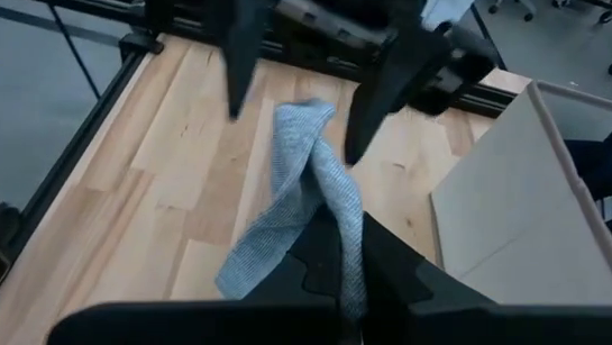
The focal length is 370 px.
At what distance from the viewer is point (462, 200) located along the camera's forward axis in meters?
0.432

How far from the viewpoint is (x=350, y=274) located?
0.270 feet

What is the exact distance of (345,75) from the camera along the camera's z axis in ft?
2.072

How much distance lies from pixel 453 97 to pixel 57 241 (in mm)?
372

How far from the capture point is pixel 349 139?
159 mm

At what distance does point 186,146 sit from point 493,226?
363 millimetres

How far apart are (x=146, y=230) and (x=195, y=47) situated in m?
0.334

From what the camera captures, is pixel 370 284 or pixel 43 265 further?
pixel 43 265

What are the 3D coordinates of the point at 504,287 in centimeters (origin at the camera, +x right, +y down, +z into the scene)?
(18.3, 10.5, 33.2)

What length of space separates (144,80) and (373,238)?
1.686 feet

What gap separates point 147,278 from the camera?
0.351 metres

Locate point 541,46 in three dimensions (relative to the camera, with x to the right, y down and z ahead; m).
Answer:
(1.935, -1.033, 2.906)

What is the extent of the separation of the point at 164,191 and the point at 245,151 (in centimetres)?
11.5

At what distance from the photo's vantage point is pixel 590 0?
3466 mm

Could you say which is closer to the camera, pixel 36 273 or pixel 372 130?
pixel 372 130

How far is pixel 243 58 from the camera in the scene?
139 mm

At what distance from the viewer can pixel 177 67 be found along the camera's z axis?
0.544m

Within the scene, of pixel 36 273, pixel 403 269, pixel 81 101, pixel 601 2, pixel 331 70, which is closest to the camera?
pixel 403 269

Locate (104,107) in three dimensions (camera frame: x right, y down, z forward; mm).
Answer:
(-258, -84, 465)

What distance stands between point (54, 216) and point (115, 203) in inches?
2.17

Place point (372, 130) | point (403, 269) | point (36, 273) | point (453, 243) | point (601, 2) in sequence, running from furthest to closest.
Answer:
point (601, 2)
point (453, 243)
point (36, 273)
point (372, 130)
point (403, 269)

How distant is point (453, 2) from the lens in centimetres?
168.7

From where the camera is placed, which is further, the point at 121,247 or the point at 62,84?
the point at 62,84
